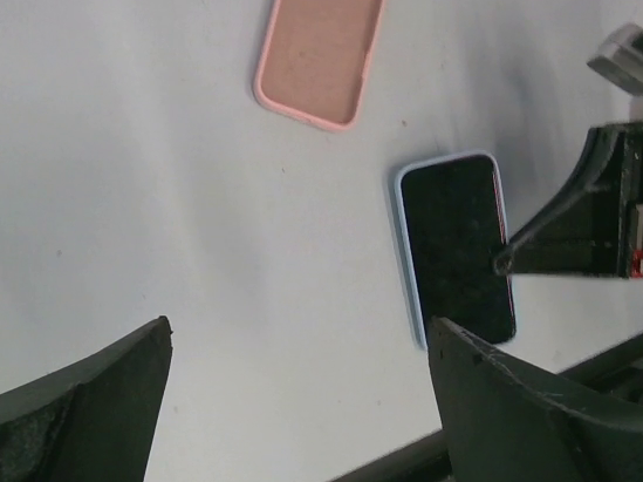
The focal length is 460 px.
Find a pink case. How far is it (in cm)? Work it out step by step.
Location: (321, 33)
Edge pixels: (266, 39), (368, 64)
Span in pixels = sqrt((368 - 266)^2 + (64 - 39)^2) = 105 px
Physical span: about 7.6 cm
Distance = focal length * physical span / span in pixels = 460 * 7.6 / 105 = 33.3 cm
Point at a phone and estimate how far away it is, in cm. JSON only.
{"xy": [449, 199], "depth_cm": 35.3}
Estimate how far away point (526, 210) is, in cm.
39.3
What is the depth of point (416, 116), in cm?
35.1
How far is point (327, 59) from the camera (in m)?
0.320
